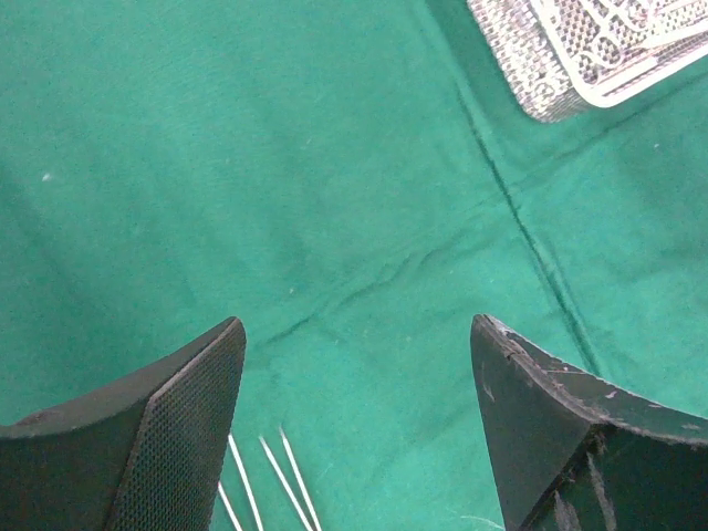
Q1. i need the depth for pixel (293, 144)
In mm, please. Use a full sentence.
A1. Pixel (293, 144) is at a depth of 333 mm.

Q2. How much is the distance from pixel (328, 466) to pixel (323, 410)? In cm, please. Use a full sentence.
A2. The distance separating pixel (328, 466) and pixel (323, 410) is roughly 3.8 cm.

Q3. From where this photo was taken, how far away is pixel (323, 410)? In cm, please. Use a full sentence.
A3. The distance between the lens and pixel (323, 410) is 33.0 cm.

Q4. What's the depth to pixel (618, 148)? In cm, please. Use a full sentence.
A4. Measured from the camera, pixel (618, 148) is 40.3 cm away.

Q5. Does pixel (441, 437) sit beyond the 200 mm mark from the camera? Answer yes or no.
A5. yes

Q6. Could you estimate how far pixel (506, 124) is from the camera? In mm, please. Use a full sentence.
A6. Pixel (506, 124) appears at a camera distance of 376 mm.

